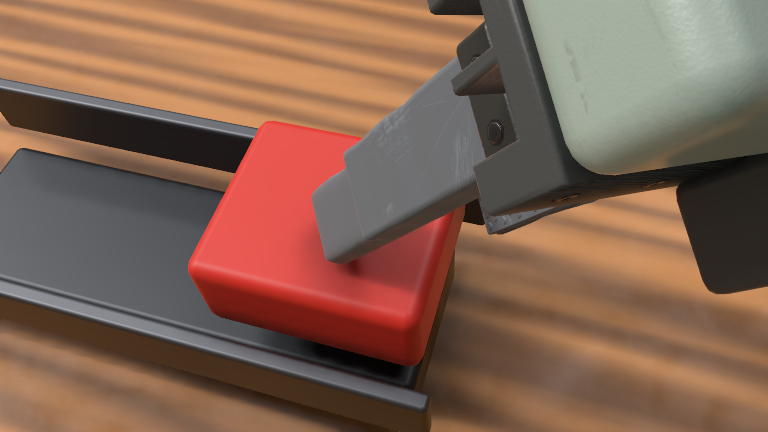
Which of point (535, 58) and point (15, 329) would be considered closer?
point (535, 58)

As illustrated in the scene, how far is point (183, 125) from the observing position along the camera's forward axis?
11.85 inches

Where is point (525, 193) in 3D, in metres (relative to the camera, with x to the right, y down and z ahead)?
(0.021, -0.003, 0.105)

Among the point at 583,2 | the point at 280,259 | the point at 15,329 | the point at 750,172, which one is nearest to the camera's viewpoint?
the point at 583,2

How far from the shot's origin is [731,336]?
28.8 centimetres

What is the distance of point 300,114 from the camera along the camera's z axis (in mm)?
374

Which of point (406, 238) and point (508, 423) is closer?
point (406, 238)

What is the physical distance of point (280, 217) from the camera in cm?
23.5

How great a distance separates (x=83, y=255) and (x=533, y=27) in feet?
0.84

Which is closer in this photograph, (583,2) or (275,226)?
(583,2)

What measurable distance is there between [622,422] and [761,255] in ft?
0.57

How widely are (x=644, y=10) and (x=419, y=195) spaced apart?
8.1 cm

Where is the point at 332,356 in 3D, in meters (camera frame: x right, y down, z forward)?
(-0.020, 0.054, 0.268)

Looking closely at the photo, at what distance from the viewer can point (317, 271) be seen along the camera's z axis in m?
0.22

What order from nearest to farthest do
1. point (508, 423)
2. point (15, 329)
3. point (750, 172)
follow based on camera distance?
1. point (750, 172)
2. point (508, 423)
3. point (15, 329)

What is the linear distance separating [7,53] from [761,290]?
42.4cm

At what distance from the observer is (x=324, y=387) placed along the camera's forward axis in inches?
9.12

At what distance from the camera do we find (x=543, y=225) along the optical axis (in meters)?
0.32

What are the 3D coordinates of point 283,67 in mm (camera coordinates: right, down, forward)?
(-57, -84, 395)

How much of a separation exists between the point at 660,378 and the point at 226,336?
174 mm

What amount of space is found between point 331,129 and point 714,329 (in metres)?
0.20

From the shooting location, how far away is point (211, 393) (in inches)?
11.37

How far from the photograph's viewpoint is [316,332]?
0.23 metres
